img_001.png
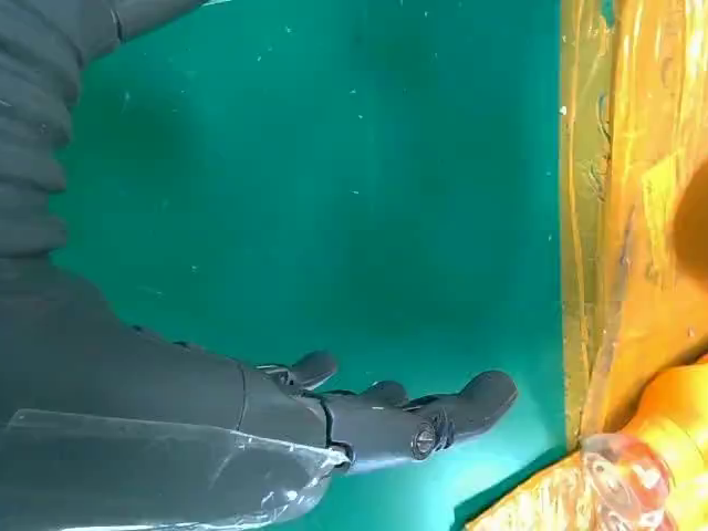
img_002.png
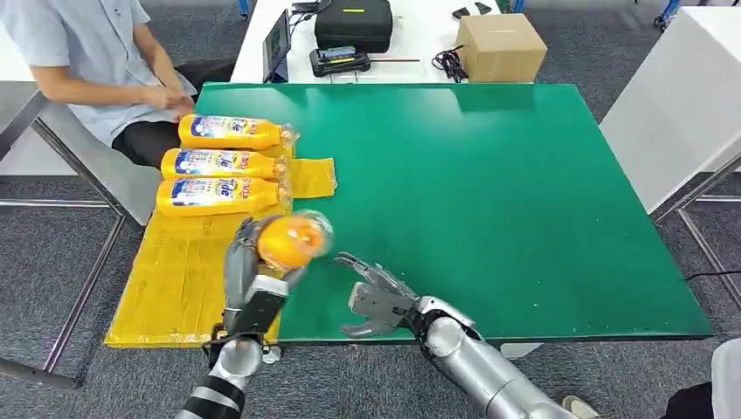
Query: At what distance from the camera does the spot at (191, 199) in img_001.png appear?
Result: 17.9 cm
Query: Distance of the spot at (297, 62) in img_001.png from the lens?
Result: 17.2 cm
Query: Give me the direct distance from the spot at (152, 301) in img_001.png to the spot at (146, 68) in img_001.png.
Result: 8.4 cm
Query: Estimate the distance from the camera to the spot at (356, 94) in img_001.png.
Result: 18.4 cm
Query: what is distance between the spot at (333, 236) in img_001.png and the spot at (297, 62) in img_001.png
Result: 6.9 cm
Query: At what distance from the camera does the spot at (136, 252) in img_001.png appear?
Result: 18.0 cm
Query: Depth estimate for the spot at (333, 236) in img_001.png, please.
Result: 20.5 cm
